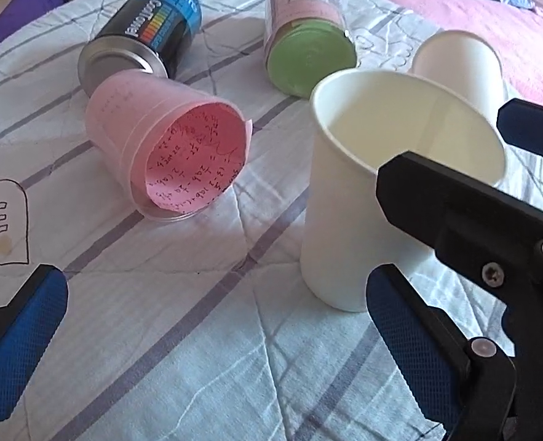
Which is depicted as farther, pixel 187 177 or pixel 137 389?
pixel 187 177

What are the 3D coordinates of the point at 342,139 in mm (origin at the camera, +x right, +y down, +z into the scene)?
(29, -32, 149)

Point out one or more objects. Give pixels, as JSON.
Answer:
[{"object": "pink cup", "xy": [167, 143]}]

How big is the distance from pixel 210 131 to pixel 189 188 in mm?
34

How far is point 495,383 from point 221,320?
0.12m

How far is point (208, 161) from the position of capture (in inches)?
8.29

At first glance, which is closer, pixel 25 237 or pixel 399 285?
pixel 399 285

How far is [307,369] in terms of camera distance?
0.505 ft

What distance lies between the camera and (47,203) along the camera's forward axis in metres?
0.19

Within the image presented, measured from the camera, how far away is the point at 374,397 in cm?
14.8

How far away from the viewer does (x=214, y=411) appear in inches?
5.50

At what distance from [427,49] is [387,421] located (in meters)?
0.23

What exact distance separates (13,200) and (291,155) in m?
0.17

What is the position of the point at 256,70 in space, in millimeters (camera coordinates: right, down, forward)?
(-10, -119, 287)

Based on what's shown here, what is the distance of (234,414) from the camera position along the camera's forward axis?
0.14 meters

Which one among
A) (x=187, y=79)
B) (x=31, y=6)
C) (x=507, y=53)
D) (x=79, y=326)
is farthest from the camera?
(x=507, y=53)

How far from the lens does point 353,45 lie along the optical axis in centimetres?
23.7

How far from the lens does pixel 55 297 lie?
0.323ft
